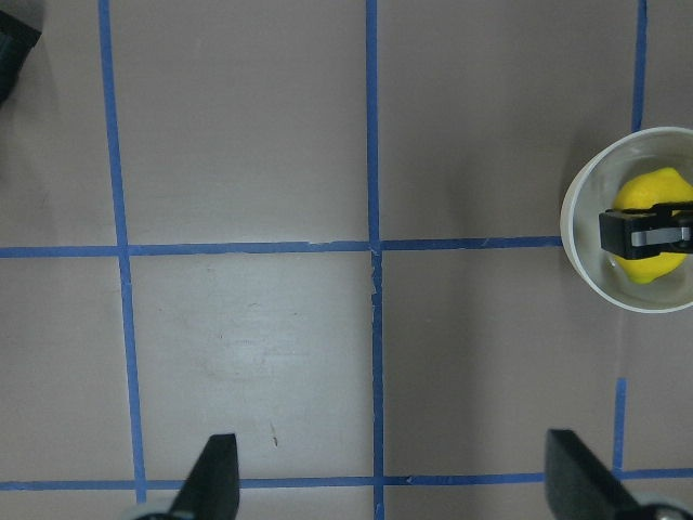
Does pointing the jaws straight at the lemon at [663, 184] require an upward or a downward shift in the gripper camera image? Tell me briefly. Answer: Should be up.
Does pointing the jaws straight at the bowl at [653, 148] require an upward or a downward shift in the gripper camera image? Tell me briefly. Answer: Should be up.
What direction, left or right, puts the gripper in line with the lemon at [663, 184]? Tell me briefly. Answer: Easy: right.
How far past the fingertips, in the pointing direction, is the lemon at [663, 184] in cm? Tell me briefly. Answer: 26.1 cm along the approach axis.
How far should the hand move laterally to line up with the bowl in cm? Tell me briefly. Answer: It comes to 25.4 cm to the right.
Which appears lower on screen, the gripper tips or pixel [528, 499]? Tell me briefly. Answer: In the frame, pixel [528, 499] appears lower than the gripper tips.
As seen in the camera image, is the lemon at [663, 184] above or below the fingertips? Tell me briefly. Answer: In the camera image, the lemon at [663, 184] is above the fingertips.
